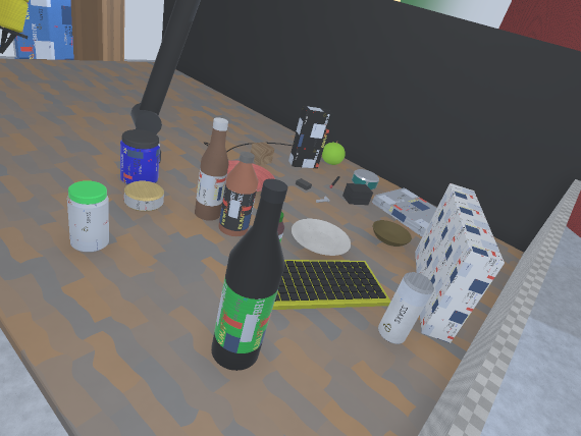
**Question:** What's the spatial distance between the jar at (x=139, y=156) and the bottle at (x=213, y=174) (cm)? Number only.
**Answer:** 20.0

**Question:** Farther one, the jar at (x=139, y=156) or the point at (x=425, y=73)?
**Answer:** point at (x=425, y=73)

**Question:** Need to know the nearer one: the point at (x=322, y=247) or the point at (x=73, y=229).
**Answer:** point at (x=73, y=229)

**Question:** Is the bottle at (x=213, y=174) less than 60 centimetres out from the lens?
**Answer:** No.

**Question:** Using depth, how far is the point at (x=73, y=229) from the point at (x=385, y=300) (cm)? Number only.
**Answer:** 60.3

**Question:** Estimate depth: the point at (x=231, y=314). I need it in cm. Number only.
**Answer:** 52.7

